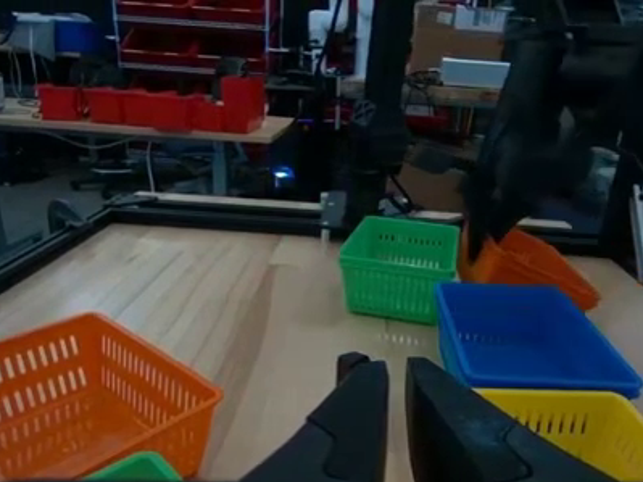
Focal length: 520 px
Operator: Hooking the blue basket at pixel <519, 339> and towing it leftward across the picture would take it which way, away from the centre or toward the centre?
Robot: toward the centre
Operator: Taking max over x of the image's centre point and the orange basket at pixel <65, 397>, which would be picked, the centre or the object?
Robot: the centre
